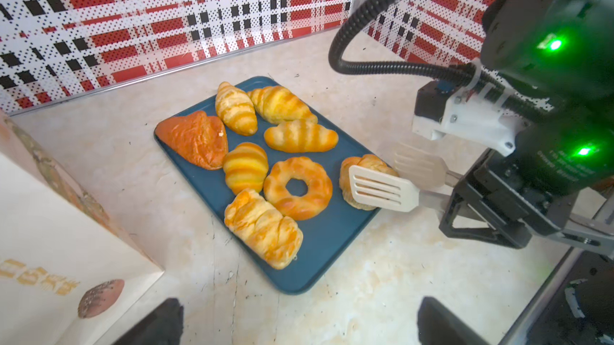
The lateral shift required before the jaws line up with the blue tray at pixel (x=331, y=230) is 50 mm right.
Along the tool axis, the blue tray sits beyond the tool tip by 224 mm.
